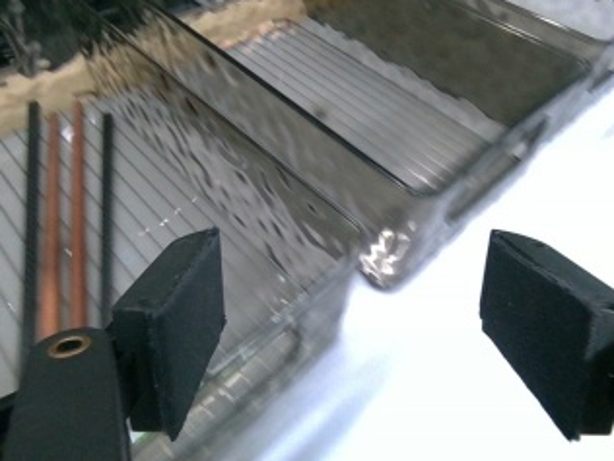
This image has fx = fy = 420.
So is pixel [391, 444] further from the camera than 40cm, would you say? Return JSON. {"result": false}
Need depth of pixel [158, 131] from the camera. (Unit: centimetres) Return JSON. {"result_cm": 25}
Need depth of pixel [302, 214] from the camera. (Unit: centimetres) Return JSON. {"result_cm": 17}
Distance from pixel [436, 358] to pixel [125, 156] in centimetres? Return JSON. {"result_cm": 22}
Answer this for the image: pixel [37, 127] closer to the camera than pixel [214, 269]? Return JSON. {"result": false}
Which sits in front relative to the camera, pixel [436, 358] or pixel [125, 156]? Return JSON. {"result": "pixel [436, 358]"}
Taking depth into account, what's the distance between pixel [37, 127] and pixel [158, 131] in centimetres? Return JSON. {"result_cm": 9}
